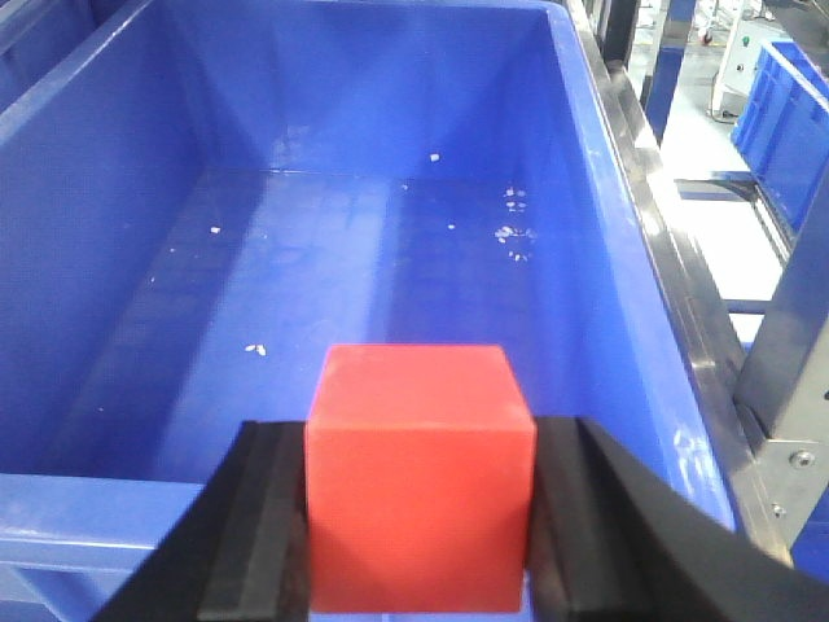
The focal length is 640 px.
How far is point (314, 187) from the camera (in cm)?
60.6
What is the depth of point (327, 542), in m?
0.098
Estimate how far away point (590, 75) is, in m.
0.429
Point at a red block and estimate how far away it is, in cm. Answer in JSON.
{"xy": [417, 473], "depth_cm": 9.5}
